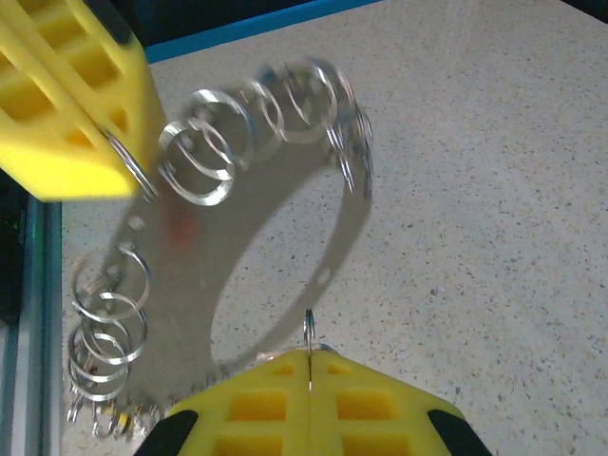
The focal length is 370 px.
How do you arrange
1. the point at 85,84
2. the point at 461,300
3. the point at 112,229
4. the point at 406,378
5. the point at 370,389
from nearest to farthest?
1. the point at 370,389
2. the point at 85,84
3. the point at 406,378
4. the point at 461,300
5. the point at 112,229

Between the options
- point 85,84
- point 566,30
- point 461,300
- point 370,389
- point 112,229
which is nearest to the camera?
point 370,389

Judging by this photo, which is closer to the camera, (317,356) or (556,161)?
(317,356)

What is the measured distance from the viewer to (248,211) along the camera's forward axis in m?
0.348

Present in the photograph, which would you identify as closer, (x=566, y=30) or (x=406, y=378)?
(x=406, y=378)

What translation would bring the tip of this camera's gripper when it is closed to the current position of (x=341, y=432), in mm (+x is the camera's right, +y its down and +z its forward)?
(4, -3, -35)

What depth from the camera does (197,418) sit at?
0.062 meters

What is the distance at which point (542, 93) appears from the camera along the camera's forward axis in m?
0.416

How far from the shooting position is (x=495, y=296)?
0.920 ft

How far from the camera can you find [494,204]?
33.1 cm

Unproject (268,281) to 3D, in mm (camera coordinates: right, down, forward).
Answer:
(-30, 40, 303)

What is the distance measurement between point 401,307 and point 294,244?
103 mm

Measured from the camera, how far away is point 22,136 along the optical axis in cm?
9.1

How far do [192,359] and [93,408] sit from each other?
71 millimetres

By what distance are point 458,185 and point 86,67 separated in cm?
31.9

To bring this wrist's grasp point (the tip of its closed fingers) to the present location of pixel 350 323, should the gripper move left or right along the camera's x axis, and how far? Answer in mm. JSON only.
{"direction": "right", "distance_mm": 32}

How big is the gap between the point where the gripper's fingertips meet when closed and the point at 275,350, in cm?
18.5

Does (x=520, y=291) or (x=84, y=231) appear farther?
(x=84, y=231)

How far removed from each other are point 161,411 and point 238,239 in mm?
145

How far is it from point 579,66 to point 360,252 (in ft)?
1.231

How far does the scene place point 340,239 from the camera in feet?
1.054

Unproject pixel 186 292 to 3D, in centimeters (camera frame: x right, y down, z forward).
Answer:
(-9.7, 4.9, 30.3)

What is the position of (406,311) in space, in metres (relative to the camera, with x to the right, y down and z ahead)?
(0.076, 0.060, 0.279)

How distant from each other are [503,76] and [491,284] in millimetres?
289

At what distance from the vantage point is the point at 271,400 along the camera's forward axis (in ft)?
0.235

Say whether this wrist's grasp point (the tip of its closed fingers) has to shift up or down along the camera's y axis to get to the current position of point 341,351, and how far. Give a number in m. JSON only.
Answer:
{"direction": "down", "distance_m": 0.051}

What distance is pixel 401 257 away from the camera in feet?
1.006
